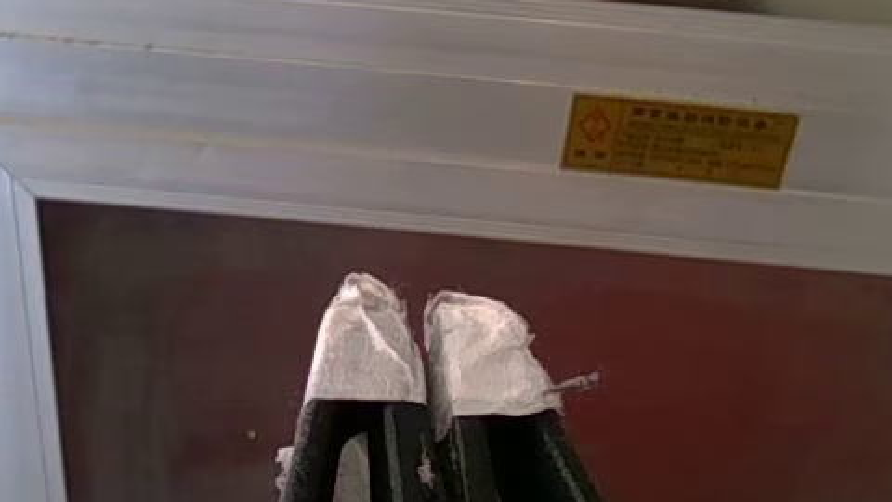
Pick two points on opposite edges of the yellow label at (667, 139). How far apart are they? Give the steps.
Real span ≈ 9.3 cm
Edges: (568, 130), (788, 151)
Apparent span = √((788 − 568)² + (151 − 130)²) = 221 px
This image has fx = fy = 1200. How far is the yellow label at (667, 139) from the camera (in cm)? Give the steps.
Depth = focal length × real span / apparent span = 1200 × 9.3 / 221 = 50.5 cm
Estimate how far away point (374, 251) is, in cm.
55.1
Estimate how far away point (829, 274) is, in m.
0.533
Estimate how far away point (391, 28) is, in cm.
49.7
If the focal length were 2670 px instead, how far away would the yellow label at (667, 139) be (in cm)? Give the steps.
Depth = focal length × real span / apparent span = 2670 × 9.3 / 221 = 112.4 cm
